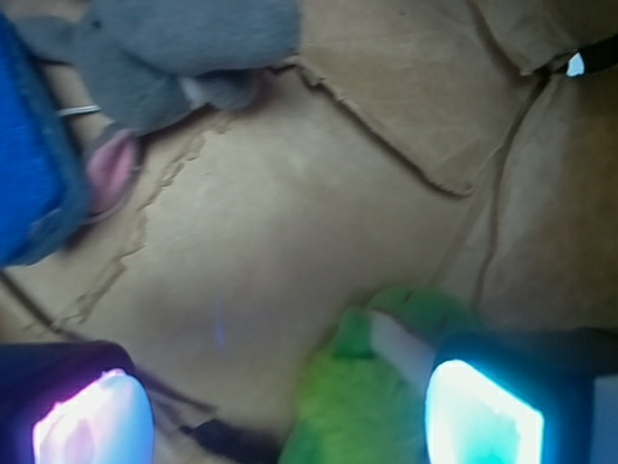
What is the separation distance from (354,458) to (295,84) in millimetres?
109

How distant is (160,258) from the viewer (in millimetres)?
115

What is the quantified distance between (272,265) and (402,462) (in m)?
0.064

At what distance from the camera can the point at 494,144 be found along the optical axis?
13.5 centimetres

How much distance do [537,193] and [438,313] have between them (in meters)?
0.056

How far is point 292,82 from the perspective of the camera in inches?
4.85

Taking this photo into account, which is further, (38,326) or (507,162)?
(507,162)

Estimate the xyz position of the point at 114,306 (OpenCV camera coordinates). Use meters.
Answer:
(-0.059, 0.023, 0.112)

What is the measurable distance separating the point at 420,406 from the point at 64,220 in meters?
0.103

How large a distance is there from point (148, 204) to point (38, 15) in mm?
69

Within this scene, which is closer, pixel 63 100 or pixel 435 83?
pixel 63 100

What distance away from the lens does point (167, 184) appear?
4.52 inches

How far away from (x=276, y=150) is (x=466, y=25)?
0.081 m

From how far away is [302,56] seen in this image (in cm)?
12.1

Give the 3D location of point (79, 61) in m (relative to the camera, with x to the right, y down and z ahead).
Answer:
(-0.060, -0.045, 0.093)

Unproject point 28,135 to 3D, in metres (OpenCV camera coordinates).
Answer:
(-0.067, -0.023, 0.084)

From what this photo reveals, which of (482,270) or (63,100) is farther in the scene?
(482,270)

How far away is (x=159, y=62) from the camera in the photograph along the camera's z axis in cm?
8.3

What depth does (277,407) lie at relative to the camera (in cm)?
12.1

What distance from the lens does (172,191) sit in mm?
115

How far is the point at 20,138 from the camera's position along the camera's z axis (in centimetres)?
8.3
